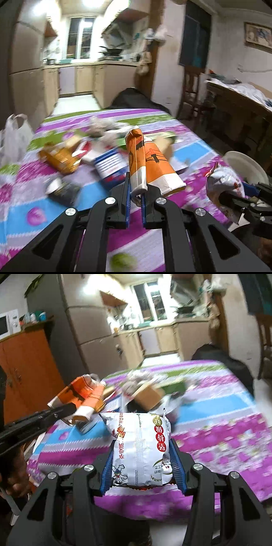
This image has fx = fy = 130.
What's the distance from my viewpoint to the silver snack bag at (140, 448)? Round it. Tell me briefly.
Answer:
About 0.1 m from the camera.
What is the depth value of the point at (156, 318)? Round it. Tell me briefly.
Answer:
2.8 m or so.
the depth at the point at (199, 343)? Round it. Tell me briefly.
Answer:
It's roughly 1.3 m from the lens.
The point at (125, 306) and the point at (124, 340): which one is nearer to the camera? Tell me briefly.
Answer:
The point at (124, 340), by the look of it.
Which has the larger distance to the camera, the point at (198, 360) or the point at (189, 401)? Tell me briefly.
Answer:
the point at (198, 360)
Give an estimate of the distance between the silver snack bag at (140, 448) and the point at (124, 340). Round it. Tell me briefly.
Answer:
Somewhere around 2.0 m.
